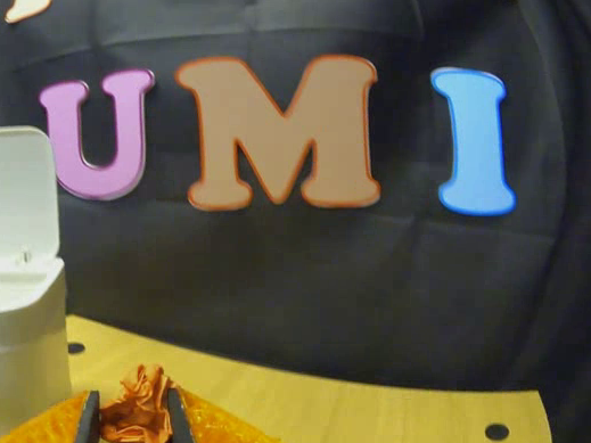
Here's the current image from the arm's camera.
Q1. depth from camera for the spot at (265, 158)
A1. 69.1 cm

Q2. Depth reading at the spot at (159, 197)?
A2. 71.4 cm

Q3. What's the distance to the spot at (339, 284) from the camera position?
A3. 70.7 cm

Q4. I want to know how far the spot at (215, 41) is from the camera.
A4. 66.5 cm

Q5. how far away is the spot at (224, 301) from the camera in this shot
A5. 73.1 cm

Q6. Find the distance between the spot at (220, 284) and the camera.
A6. 72.9 cm

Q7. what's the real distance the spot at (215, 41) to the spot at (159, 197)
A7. 38.2 cm

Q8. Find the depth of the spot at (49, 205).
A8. 39.3 cm

